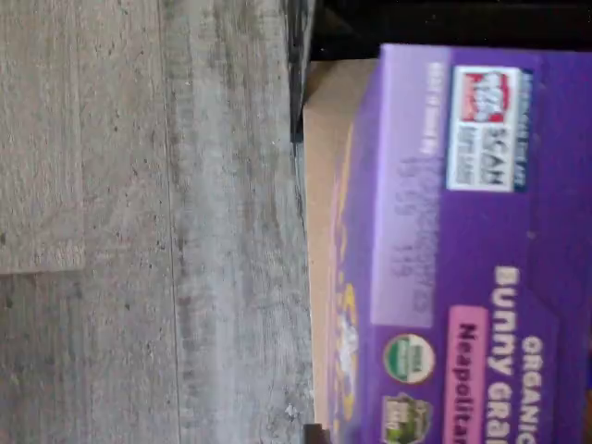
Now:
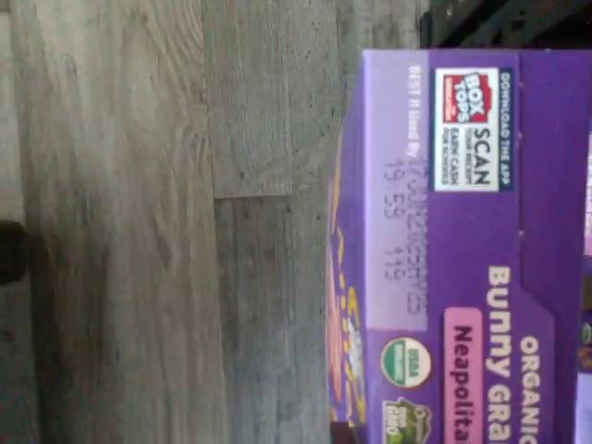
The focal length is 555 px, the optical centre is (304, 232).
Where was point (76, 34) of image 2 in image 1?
out of view
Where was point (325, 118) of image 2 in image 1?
[139, 148]
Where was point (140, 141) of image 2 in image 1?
out of view
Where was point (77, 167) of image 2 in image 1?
out of view
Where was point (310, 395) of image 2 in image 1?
out of view
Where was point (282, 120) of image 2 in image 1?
[69, 150]
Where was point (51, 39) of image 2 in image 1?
out of view
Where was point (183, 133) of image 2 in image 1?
out of view
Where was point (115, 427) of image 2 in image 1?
out of view
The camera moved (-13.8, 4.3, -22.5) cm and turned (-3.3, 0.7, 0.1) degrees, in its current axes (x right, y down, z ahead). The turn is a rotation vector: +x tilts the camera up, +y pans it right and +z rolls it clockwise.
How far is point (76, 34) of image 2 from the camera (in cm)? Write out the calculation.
Same point in image 1: out of view, so can't triangulate
Depth by eye ≈ 57.8 cm
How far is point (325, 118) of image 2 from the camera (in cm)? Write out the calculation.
Same point in image 1: (139, 148)
Lens distortion: small
Without the rotation = (139, 148) rotated by (3.3, -0.7, -0.1) degrees = (130, 115)
Shift in x = 130 - 325 = -195 px
Pixels from centre = 130 - 304 = -174 px
Depth = (focal length · move right - pixels from centre · move ahead) / shift = (555 · (-13.8) - (-174) · (-22.5)) / (-195) = (-7659 - 3915) / (-195) = -11574 / (-195) = 59.4 cm
